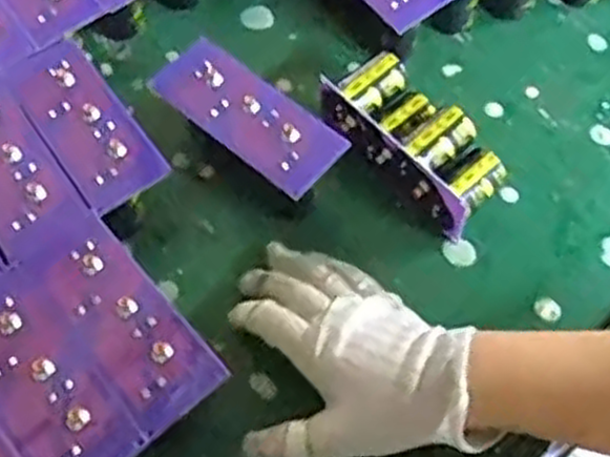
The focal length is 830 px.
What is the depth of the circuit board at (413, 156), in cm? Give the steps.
Edge pixels: (321, 76), (469, 218)
Physical span ≈ 14.3 cm
Span in the image = √((469 − 321)² + (218 − 76)²) = 205 px
Distance from the camera = focal length × physical span ÷ span in the image = 830 × 14.3 ÷ 205 = 57.9 cm
